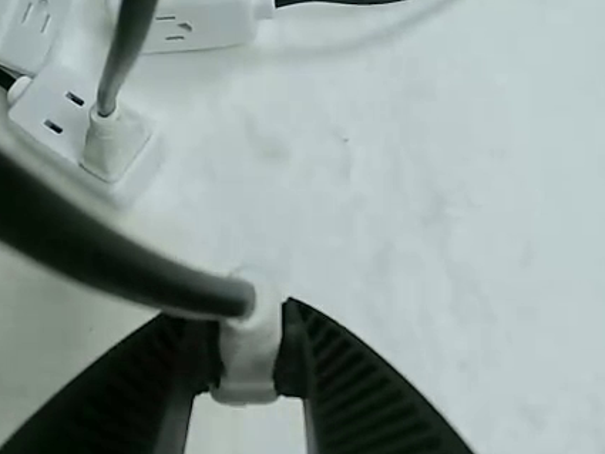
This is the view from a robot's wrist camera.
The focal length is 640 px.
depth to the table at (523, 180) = 23.2 cm
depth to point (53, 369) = 21.2 cm
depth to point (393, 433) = 9.4 cm
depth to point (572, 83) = 24.1 cm
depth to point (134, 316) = 21.7 cm
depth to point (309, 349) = 11.7 cm
